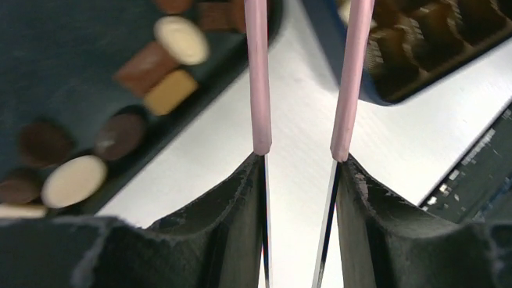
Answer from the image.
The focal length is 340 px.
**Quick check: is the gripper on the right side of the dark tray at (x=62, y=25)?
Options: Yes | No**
Yes

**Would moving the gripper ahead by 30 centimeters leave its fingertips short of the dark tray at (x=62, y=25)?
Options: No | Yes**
No

